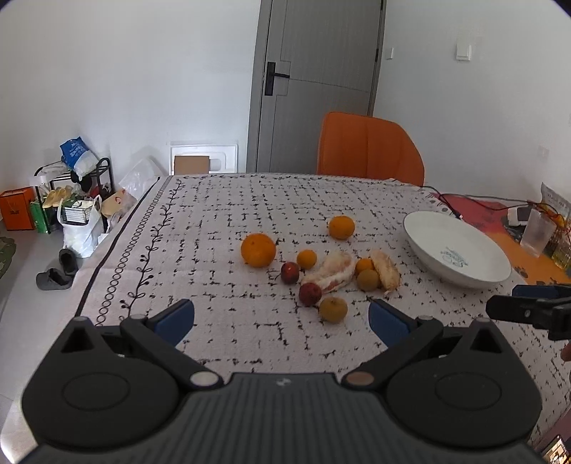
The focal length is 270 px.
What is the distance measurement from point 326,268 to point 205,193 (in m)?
0.29

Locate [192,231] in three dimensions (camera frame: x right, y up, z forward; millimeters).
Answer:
(-129, 9, 364)

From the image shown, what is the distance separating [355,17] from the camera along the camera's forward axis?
51.56 inches

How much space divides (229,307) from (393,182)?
59.5 cm

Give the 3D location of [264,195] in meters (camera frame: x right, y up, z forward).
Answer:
(-0.034, 0.082, 0.503)

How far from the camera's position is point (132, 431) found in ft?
0.12

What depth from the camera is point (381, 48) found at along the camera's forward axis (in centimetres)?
144.5

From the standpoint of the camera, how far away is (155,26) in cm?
113.4

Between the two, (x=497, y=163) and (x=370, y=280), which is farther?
(x=497, y=163)

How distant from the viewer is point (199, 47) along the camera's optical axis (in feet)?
4.25

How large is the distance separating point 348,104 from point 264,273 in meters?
1.75

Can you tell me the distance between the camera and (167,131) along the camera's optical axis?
1.55 m

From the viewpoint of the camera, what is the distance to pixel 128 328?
7.8 centimetres

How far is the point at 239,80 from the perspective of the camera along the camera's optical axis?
4.827 feet

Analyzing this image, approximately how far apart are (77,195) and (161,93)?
0.87 m

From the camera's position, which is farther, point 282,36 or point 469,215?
point 282,36

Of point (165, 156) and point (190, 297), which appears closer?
point (190, 297)

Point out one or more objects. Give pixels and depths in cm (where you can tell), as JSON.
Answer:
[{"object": "yellow-brown fruit", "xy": [332, 309], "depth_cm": 24.7}, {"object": "clear cup", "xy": [535, 232]}, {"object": "orange chair", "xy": [369, 150], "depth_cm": 92.1}, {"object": "empty white bowl", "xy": [456, 250], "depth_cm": 39.2}]
